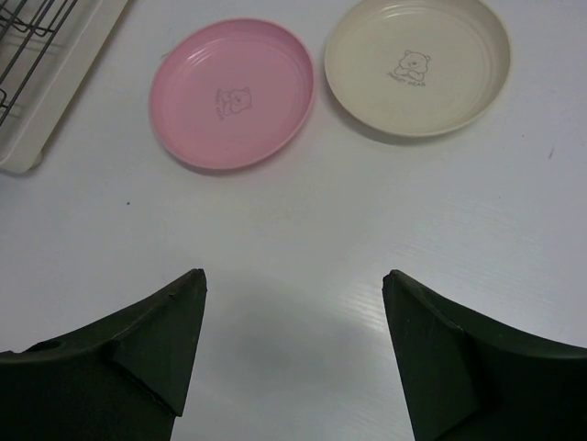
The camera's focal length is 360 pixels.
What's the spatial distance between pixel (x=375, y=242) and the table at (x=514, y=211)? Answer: My estimate is 13.9 cm.
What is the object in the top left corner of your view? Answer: It looks like a dark wire rack with a white tray or frame around it.
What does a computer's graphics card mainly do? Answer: It mainly processes and renders the images shown on the screen.
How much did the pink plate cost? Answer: I can't tell from the photo how much the pink plate cost.
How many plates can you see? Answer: I can see two plates.
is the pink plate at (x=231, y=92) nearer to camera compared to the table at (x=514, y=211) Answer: no
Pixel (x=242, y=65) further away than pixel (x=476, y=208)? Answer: yes
